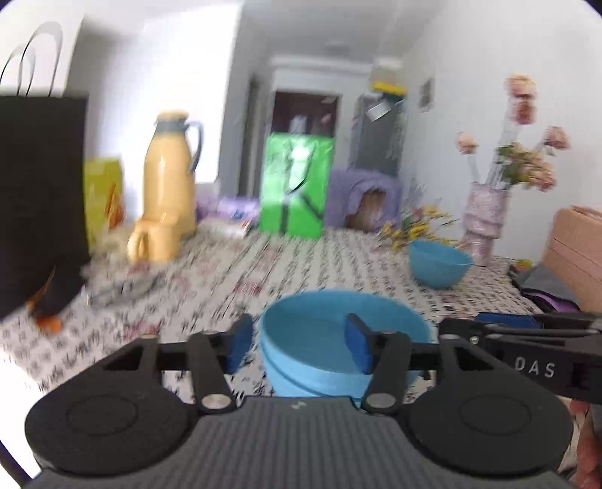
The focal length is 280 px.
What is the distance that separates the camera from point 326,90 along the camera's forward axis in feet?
14.280

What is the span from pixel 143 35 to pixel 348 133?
143.19 inches

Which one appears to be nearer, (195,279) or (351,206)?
(195,279)

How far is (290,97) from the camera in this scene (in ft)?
14.670

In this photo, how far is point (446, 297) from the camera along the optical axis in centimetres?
49.6

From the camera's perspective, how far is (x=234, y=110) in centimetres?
292.0

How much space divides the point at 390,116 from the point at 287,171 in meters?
2.738

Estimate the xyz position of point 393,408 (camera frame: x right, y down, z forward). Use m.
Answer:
(0.022, 0.037, 0.056)

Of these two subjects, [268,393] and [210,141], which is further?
[210,141]

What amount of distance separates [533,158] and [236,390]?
88.1 cm

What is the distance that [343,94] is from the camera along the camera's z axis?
4.338 m

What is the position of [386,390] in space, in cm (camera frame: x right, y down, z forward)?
(2.2, 3.6, 6.4)

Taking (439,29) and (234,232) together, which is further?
(439,29)

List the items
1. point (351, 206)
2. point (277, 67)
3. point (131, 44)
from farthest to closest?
point (277, 67) > point (131, 44) > point (351, 206)

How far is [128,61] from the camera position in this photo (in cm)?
240.3

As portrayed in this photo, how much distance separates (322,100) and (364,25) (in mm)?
2047

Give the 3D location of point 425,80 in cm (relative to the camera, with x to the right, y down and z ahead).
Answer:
(119.6, -162.4, 213.5)

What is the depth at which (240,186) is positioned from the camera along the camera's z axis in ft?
12.312

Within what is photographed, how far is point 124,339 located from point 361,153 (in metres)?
3.210

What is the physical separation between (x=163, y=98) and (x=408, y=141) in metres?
2.757

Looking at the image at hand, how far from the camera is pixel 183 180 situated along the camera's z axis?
1.988ft

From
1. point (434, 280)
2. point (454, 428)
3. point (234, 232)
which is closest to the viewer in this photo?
point (454, 428)

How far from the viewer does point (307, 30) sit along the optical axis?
2795 mm
